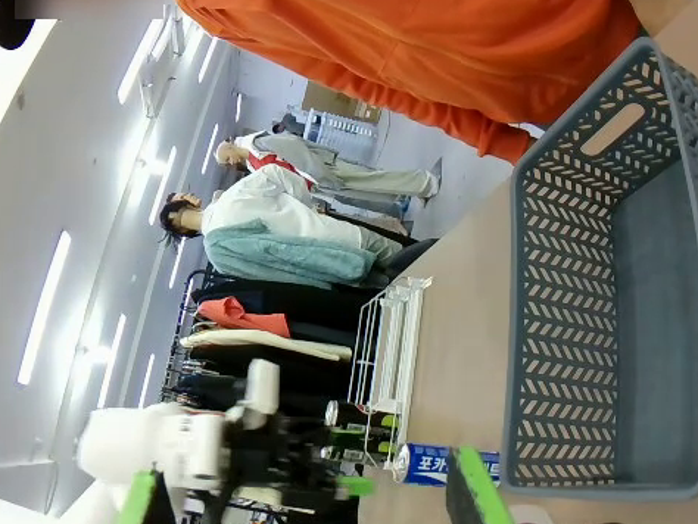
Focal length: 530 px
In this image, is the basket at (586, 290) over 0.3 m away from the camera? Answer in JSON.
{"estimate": true}
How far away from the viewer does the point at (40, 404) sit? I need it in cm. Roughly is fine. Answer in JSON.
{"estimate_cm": 290}
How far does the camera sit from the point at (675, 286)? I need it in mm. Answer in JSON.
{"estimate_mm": 416}
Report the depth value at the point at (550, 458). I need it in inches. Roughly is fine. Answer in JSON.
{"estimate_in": 16}
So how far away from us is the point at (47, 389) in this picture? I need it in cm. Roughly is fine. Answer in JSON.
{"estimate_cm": 299}
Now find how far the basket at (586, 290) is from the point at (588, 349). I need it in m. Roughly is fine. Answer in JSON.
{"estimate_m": 0.06}
